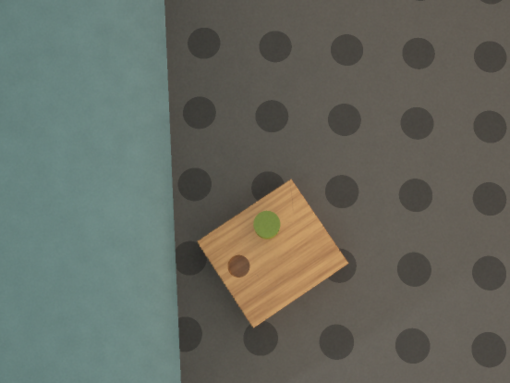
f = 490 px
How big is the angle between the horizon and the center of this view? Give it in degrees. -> 81
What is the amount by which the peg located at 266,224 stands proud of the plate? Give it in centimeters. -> 1.4
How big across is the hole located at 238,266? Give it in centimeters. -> 1.3
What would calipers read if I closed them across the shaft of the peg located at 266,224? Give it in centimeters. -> 1.5
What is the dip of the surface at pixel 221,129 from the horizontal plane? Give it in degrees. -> 0
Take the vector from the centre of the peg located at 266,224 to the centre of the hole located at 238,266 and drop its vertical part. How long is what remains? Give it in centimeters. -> 2.8
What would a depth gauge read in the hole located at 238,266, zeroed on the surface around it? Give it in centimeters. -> 1.4
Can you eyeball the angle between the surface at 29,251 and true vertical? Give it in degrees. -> 0
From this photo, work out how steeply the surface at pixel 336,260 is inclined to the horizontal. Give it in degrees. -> 0
